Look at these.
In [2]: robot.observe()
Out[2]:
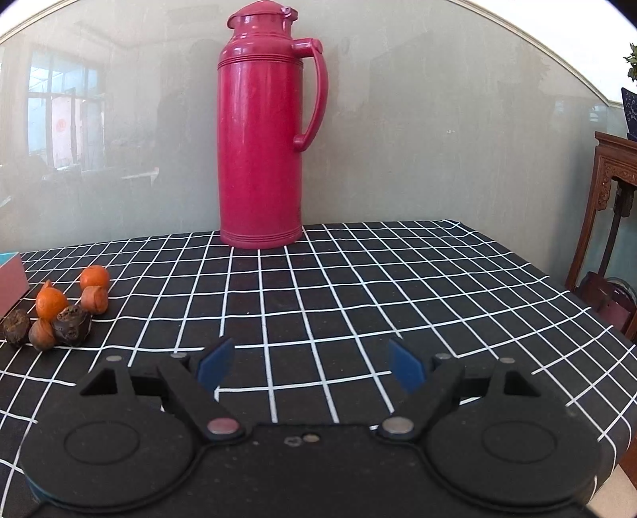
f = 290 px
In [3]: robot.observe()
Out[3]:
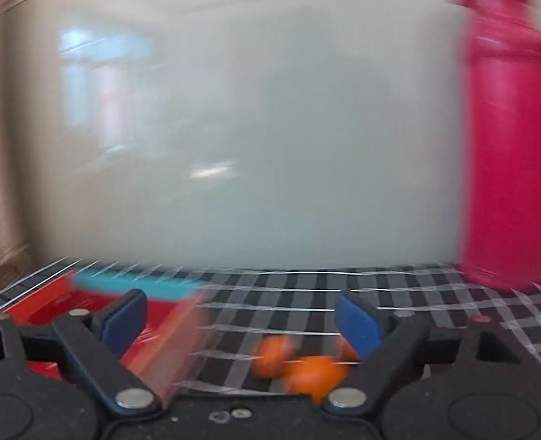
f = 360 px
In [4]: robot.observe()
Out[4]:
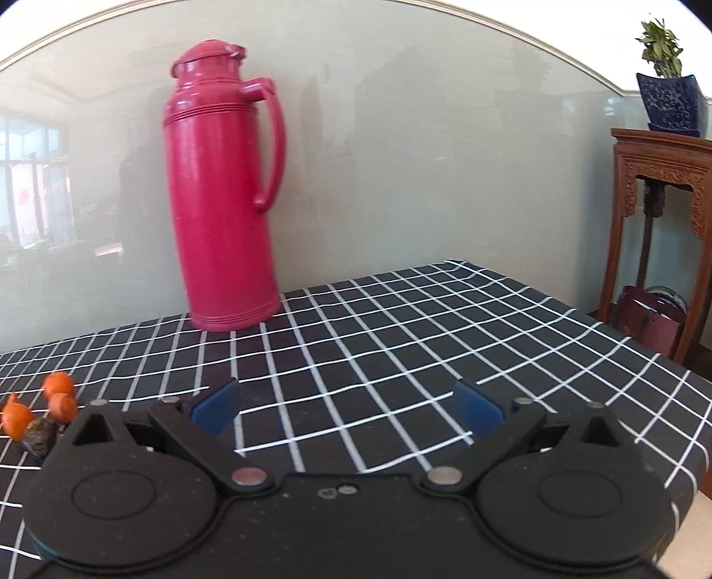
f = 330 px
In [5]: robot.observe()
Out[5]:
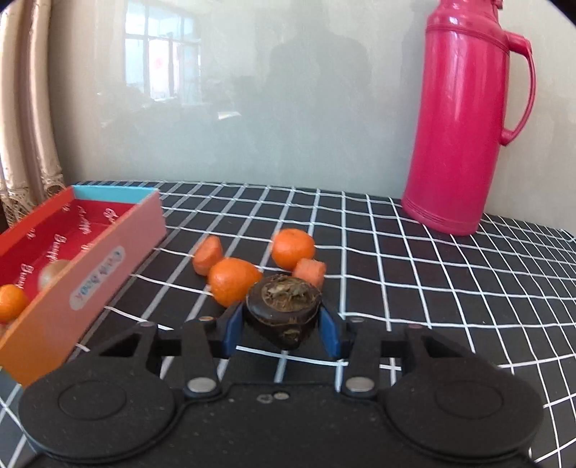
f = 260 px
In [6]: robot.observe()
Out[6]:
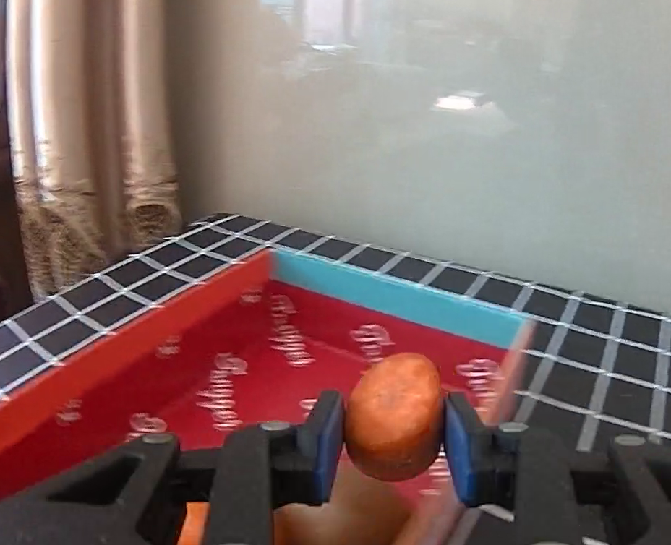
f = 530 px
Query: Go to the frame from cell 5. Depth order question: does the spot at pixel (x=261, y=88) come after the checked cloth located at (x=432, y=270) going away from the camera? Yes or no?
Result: yes
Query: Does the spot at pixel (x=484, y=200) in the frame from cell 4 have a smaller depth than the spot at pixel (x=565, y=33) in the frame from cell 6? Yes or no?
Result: no
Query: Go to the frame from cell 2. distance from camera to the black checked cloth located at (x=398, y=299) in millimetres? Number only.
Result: 311
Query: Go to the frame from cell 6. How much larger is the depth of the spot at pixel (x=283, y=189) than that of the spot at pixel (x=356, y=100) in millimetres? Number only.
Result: 85
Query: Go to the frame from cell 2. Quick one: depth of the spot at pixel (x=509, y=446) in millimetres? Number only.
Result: 43
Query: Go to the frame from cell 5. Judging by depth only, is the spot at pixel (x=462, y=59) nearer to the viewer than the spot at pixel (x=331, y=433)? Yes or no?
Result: no
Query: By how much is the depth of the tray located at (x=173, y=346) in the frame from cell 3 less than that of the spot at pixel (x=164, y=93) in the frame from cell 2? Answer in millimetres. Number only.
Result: 128
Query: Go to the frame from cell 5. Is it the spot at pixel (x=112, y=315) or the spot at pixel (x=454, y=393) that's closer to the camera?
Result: spot at pixel (x=454, y=393)
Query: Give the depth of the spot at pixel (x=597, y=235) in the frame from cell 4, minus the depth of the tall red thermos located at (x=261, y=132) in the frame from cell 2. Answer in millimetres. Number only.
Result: 435
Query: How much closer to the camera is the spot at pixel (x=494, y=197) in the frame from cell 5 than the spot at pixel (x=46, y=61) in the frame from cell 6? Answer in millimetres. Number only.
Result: 115
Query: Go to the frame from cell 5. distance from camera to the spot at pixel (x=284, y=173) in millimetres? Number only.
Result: 452
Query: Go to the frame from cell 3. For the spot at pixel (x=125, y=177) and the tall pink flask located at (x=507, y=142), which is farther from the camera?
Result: spot at pixel (x=125, y=177)
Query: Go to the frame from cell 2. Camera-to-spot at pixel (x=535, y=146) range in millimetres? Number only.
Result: 580
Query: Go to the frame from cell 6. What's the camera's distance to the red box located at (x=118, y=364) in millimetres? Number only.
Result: 249
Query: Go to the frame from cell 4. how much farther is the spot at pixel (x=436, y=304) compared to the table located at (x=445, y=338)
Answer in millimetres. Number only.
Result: 82
